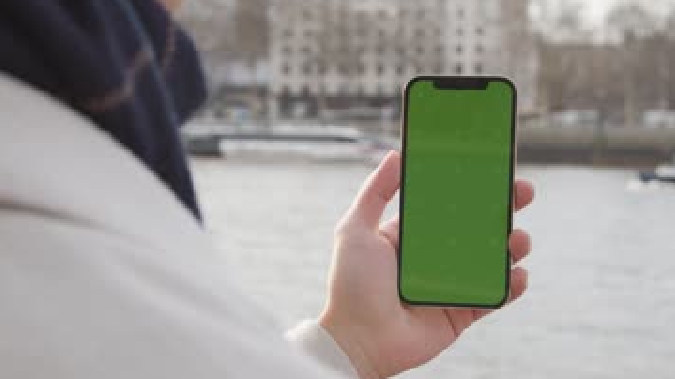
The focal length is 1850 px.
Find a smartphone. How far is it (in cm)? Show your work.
Location: (456, 191)
Endpoints: (452, 305), (462, 77)
Size in the image = sqrt((462 - 452)^2 + (305 - 77)^2) = 228 px
True size ≈ 14.5 cm
Distance = focal length * true size / size in the image = 1850 * 14.5 / 228 = 117.7 cm
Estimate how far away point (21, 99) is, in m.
0.704
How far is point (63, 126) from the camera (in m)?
0.709
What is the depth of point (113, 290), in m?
0.697
